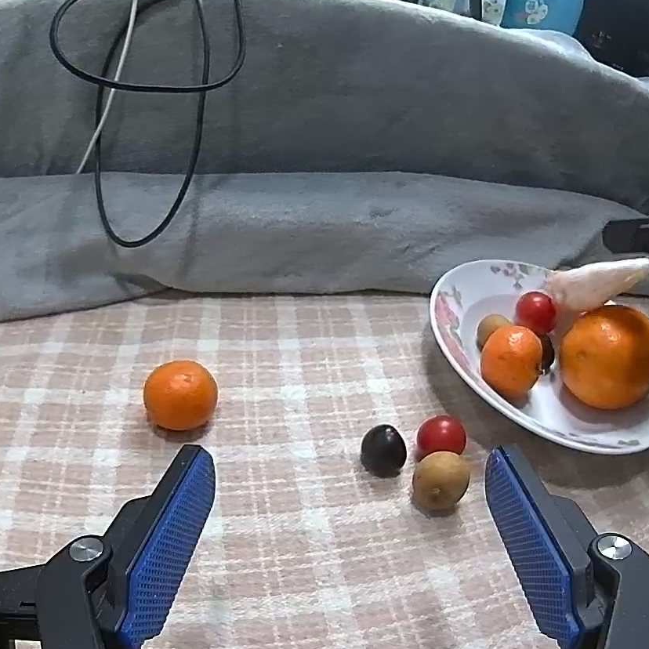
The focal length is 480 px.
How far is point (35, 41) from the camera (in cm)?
21.5
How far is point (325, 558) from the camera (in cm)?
18.9
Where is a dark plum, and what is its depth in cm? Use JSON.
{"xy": [382, 451], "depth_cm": 22.1}
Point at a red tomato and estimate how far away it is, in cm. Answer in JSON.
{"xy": [442, 434], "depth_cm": 22.7}
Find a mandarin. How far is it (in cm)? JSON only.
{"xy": [181, 393], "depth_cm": 21.1}
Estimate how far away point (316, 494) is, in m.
0.21
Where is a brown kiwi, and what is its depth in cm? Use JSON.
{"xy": [440, 480], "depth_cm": 20.3}
